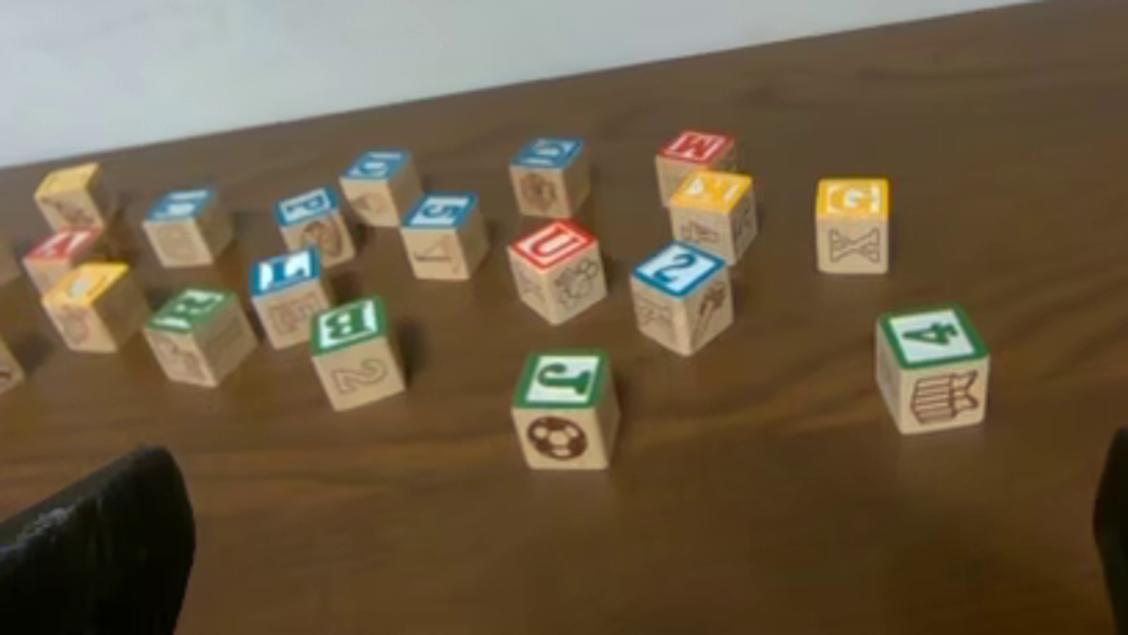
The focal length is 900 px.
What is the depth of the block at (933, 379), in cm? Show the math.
Real size: about 4.2 cm
Opposite edges: (933, 307), (933, 429)
Size in the image = 429 - 307 = 122 px
Depth = focal length * real size / size in the image = 900 * 4.2 / 122 = 31.0 cm
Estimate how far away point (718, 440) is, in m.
0.324
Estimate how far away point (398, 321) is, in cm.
41.2
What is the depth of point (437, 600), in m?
0.283
